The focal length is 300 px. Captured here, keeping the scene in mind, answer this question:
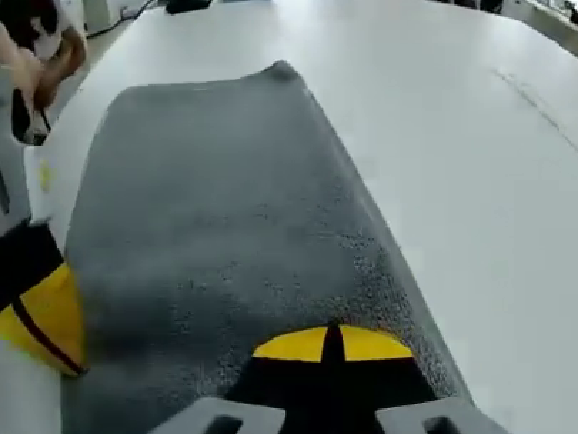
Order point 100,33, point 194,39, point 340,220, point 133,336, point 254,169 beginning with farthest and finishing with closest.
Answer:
point 100,33 → point 194,39 → point 254,169 → point 340,220 → point 133,336

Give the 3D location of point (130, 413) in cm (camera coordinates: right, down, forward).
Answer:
(-7.2, 8.7, 9.8)

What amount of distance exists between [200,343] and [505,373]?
0.475 ft

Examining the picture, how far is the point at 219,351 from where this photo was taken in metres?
0.118

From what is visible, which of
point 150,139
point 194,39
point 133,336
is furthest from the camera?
point 194,39

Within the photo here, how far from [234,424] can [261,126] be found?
19.2 centimetres

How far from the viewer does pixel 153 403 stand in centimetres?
10.2

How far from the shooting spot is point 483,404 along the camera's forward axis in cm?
9.8

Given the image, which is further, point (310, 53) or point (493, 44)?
point (493, 44)

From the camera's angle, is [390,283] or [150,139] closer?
[390,283]

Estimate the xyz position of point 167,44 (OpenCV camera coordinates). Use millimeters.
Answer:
(-183, -240, 359)

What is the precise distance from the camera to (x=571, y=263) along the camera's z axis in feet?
0.445

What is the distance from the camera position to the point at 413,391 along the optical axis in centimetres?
6.4

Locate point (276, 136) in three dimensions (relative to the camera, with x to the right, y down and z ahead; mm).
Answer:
(-9, -56, 206)

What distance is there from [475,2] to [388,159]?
2090 mm

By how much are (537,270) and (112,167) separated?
29.2cm

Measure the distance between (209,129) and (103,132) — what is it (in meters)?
0.100

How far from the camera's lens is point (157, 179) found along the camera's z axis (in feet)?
0.605

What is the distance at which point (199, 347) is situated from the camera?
119 millimetres

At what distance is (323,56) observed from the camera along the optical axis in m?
0.307

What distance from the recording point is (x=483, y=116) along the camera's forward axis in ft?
0.780

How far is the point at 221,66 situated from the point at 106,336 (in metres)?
0.283

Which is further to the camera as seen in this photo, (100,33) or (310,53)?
(100,33)
